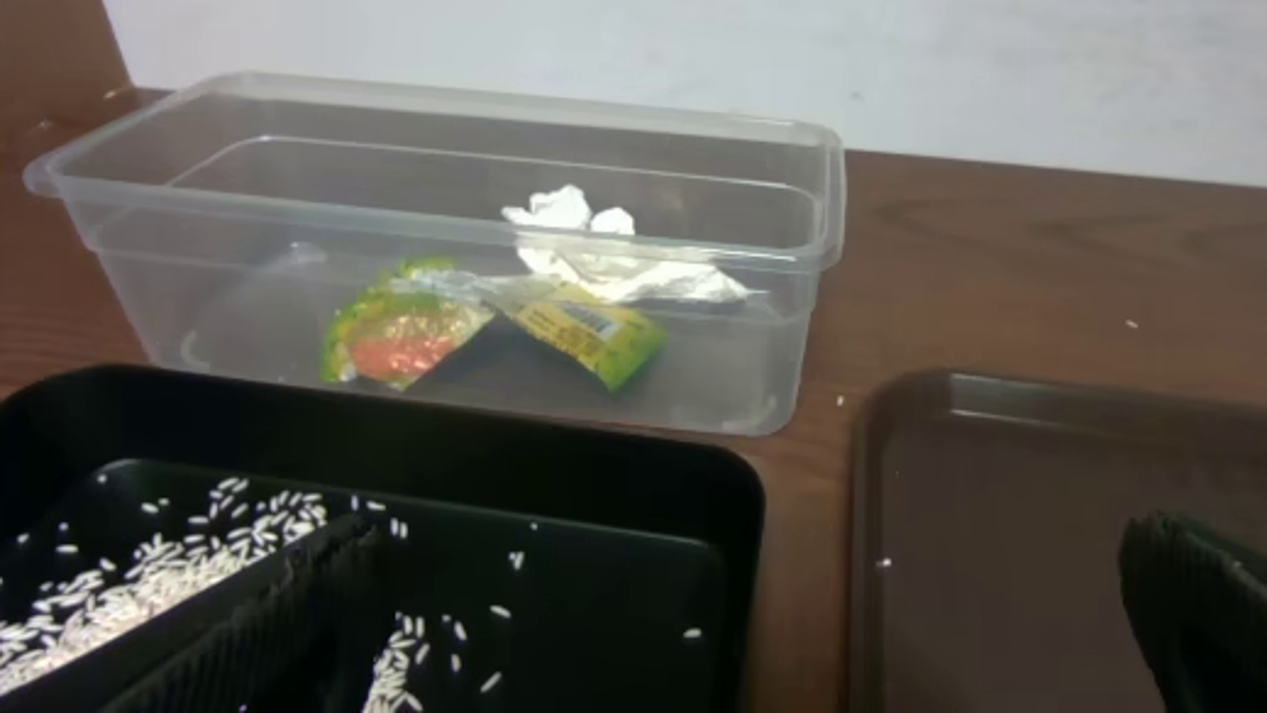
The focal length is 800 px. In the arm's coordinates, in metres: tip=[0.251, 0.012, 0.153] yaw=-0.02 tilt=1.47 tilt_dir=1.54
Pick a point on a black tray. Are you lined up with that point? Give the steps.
Black tray: pixel (626, 509)
Going straight down, the gripper lands: below the image
Error right in the image ~ -0.033 m
Error up in the image ~ 0.139 m
Image right, in the arm's axes = (cos(yaw), sin(yaw)) = (cos(-0.02), sin(-0.02)) = (1.000, -0.020)
Image up, in the arm's axes = (-sin(yaw), cos(yaw)) = (0.020, 1.000)
Move = error right * image right + error up * image up = -0.033 * (1.000, -0.020) + 0.139 * (0.020, 1.000) = (-0.030, 0.140) m
Target = tip + move = (0.251, 0.012) + (-0.030, 0.140) = (0.221, 0.152) m
Length of the move = sqrt((-0.030)**2 + 0.140**2) = 0.143 m
Lined up (within 0.02 m)? 0.143 >= 0.02, so no
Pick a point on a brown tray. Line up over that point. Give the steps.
Brown tray: pixel (1009, 470)
Going straight down, the gripper lands: below the image
Error right in the image ~ 0.122 m
Error up in the image ~ 0.178 m
Image right, in the arm's axes = (cos(yaw), sin(yaw)) = (cos(-0.02), sin(-0.02)) = (1.000, -0.020)
Image up, in the arm's axes = (-sin(yaw), cos(yaw)) = (0.020, 1.000)
Move = error right * image right + error up * image up = 0.122 * (1.000, -0.020) + 0.178 * (0.020, 1.000) = (0.126, 0.176) m
Target = tip + move = (0.251, 0.012) + (0.126, 0.176) = (0.377, 0.188) m
Length of the move = sqrt(0.126**2 + 0.176**2) = 0.216 m
Lined up before moving (within 0.02 m)? 0.216 >= 0.02, so no
